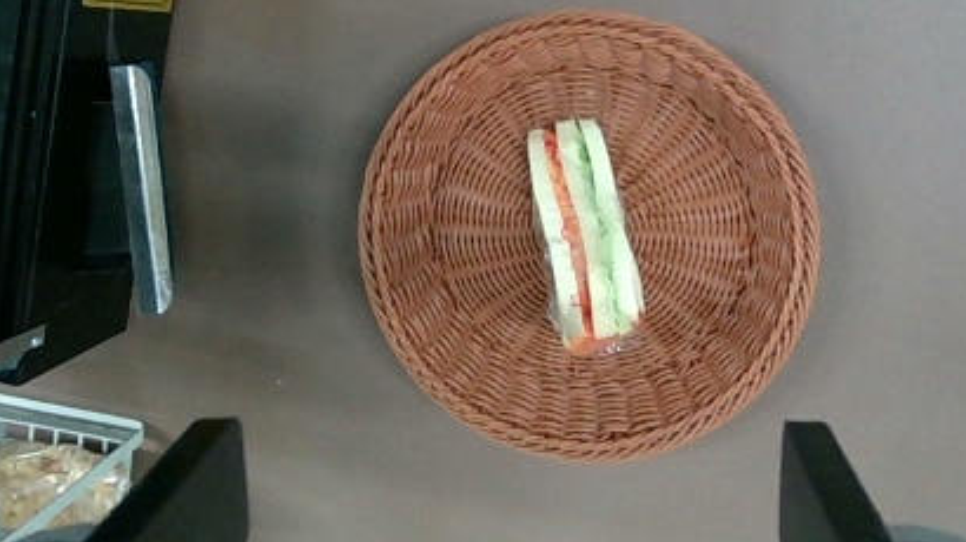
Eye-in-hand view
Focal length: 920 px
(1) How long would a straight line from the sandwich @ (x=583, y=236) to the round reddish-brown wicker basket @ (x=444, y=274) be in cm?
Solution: Estimated: 14.2 centimeters.
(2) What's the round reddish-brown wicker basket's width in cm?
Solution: About 29.4 centimeters.
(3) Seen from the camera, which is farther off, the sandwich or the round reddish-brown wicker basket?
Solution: the round reddish-brown wicker basket
